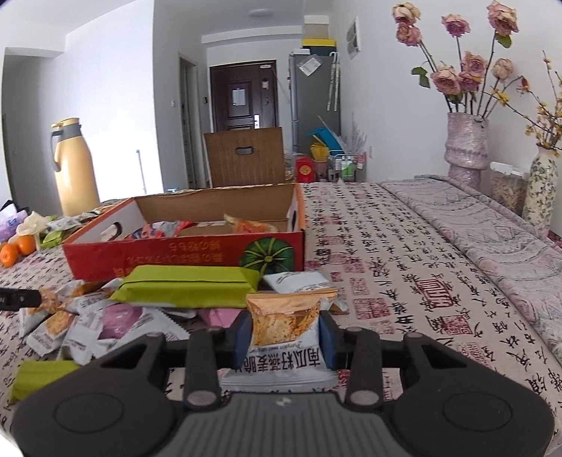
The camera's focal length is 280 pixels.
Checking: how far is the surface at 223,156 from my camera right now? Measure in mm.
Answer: 1298 mm
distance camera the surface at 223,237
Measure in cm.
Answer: 27.9 cm
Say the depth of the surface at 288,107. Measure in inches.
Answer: 179.2 in
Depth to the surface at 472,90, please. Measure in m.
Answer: 0.492 m
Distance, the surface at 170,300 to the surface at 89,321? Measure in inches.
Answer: 3.1 in
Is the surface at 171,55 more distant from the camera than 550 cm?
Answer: nope
